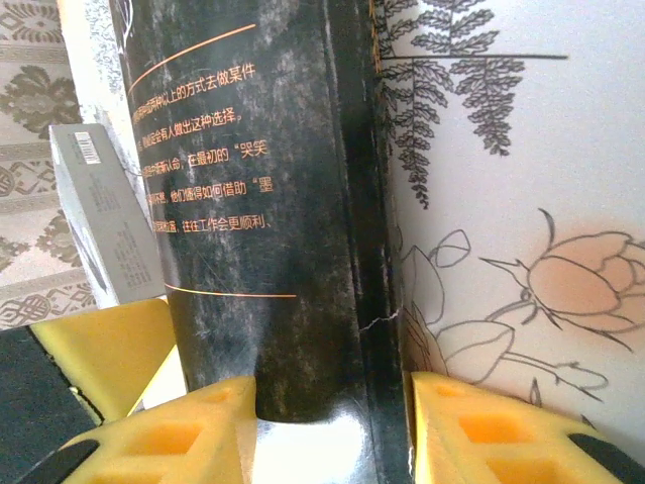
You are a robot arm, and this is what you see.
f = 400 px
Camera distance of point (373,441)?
84 mm.
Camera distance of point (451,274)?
81 mm.
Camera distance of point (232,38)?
78 mm.
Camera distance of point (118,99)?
244 mm.
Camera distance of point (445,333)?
86 mm.
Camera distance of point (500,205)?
69 mm.
